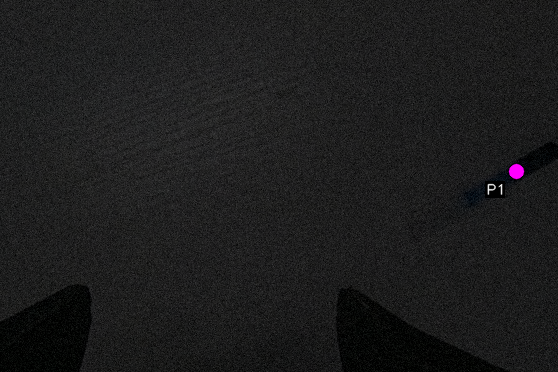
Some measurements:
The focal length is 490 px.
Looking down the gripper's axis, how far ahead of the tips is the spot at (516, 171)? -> About 0.100 metres.
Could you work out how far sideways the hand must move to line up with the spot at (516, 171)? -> Right: 0.149 metres.
